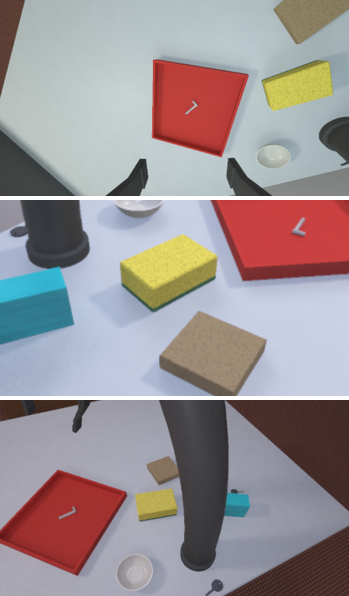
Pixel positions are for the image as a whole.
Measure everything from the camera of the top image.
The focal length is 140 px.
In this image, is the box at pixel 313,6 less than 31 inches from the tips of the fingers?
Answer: Yes
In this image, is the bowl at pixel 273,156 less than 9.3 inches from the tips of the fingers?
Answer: No
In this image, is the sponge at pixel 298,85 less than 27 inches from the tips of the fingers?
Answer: Yes
